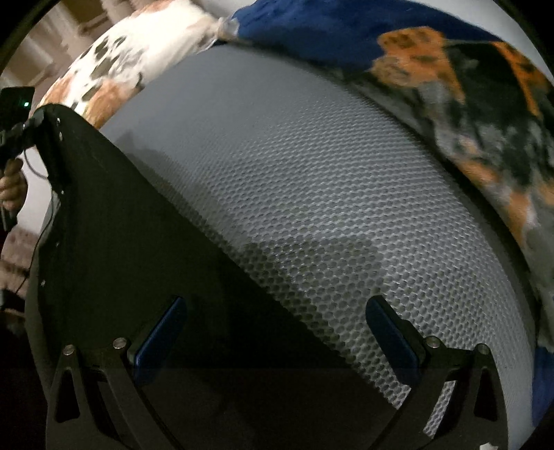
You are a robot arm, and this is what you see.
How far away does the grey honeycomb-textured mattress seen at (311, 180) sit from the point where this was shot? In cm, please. 14.9 centimetres
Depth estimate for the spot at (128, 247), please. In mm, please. 135 millimetres
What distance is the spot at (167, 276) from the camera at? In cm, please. 13.2 centimetres
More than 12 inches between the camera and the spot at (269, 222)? No
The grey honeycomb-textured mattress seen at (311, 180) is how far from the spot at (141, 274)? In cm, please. 14.1 centimetres
